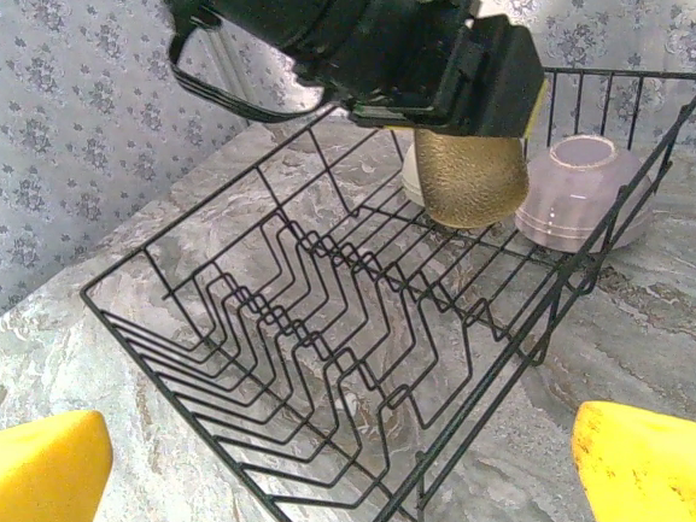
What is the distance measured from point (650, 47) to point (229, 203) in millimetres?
543

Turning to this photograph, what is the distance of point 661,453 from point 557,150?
0.378m

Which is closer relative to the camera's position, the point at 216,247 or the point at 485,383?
the point at 485,383

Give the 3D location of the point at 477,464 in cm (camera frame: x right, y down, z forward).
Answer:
(8.7, 13.7, 32.1)

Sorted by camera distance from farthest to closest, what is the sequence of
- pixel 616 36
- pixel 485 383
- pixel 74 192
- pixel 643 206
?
pixel 74 192
pixel 616 36
pixel 643 206
pixel 485 383

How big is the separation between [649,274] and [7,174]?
78.7cm

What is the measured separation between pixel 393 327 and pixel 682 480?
14.25 inches

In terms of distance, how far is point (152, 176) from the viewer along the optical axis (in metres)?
0.819

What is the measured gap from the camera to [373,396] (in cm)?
38.2

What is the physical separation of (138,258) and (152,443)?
309 millimetres

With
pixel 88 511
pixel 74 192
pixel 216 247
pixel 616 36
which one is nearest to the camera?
pixel 88 511

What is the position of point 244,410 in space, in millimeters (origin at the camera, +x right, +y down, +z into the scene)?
(-90, 129, 406)

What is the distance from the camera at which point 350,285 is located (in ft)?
1.587

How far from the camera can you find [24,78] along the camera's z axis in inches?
25.05

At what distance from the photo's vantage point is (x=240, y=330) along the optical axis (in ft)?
1.578

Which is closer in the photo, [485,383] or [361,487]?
[485,383]

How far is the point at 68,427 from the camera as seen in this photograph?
81 mm

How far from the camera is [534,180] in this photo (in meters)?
0.403

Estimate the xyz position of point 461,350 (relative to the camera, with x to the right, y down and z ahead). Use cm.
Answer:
(9.3, 7.3, 39.2)

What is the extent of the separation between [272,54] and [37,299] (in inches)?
21.23

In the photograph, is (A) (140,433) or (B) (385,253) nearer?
(A) (140,433)

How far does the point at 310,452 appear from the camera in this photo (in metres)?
0.361

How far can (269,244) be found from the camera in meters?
0.545
